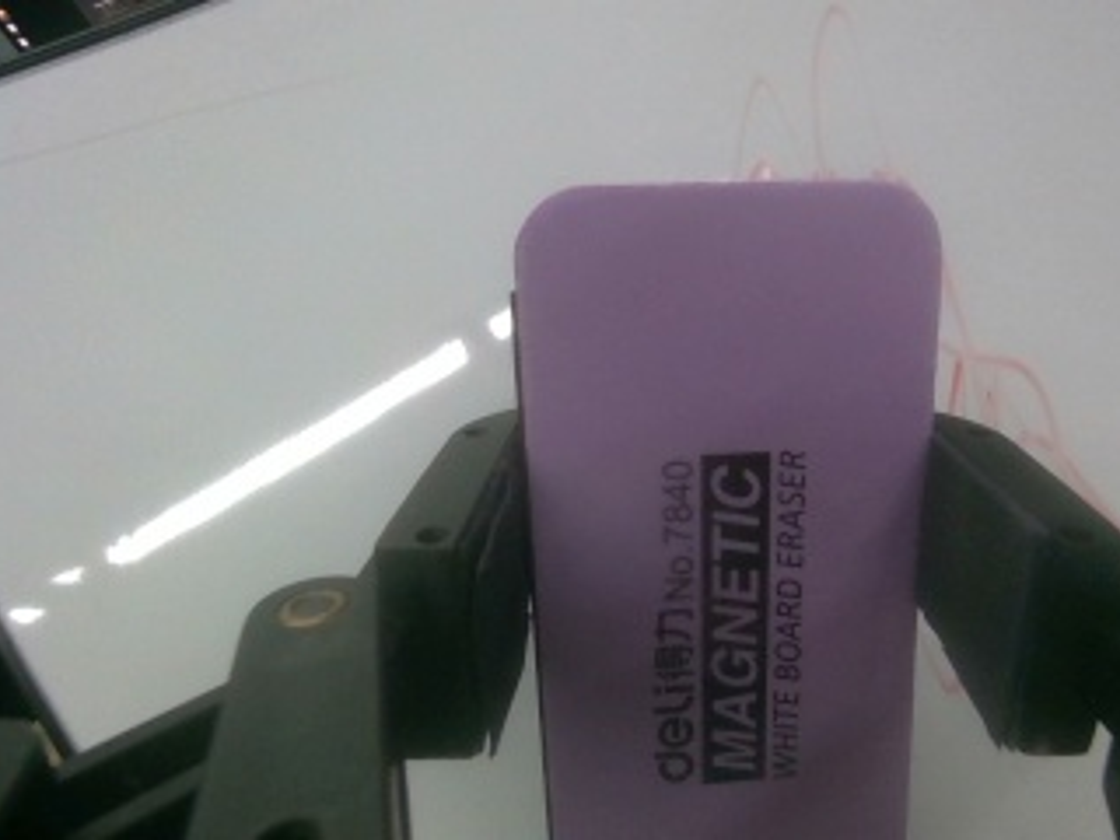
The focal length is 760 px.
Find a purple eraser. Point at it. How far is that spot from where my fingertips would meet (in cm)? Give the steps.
Where the fingertips would meet: at (712, 470), depth: about 11.4 cm
Purple eraser: at (726, 302), depth: about 8.4 cm
Ahead = object depth - fingertip depth = 8.4 - 11.4 = -3.0 cm
Right of the fingertips: about -0.1 cm
Down from the fingertips: about -2.0 cm
Total distance = sqrt(ahead^2 + right^2 + down^2) = sqrt((-3.0)^2 + (-0.1)^2 + (-2.0)^2) = 3.6 cm
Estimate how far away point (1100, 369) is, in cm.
19.4
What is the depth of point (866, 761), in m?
0.090
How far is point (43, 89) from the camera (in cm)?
15.1
